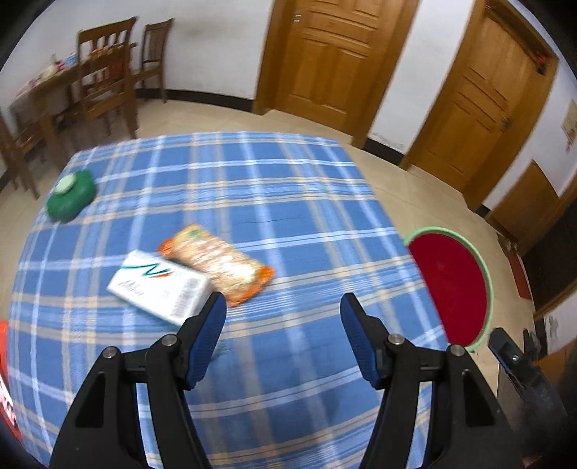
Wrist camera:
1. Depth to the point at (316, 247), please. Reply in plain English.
9.7 inches.
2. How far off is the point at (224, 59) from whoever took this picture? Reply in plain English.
Somewhere near 53.5 inches.
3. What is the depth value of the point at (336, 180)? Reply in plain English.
It's roughly 13.2 inches from the lens.
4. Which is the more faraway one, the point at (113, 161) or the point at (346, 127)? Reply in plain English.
That would be the point at (346, 127).
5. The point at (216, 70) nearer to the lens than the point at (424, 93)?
no
